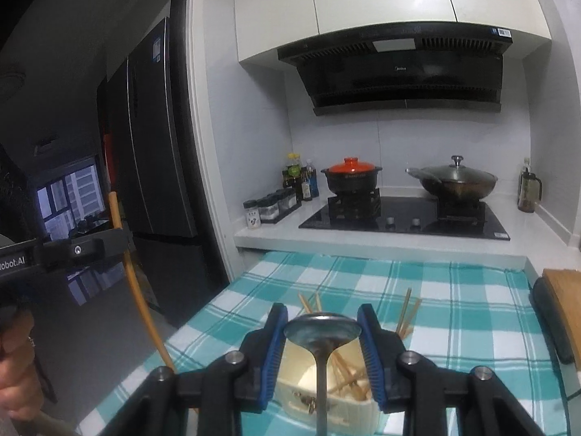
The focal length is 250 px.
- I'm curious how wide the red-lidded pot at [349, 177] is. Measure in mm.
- 202 millimetres
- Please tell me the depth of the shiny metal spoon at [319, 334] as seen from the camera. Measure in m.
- 0.098 metres
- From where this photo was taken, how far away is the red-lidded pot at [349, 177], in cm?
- 91.7 centimetres
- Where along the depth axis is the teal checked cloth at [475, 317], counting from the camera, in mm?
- 460 millimetres
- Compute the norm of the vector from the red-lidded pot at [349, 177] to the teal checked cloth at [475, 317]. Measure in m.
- 0.659 metres
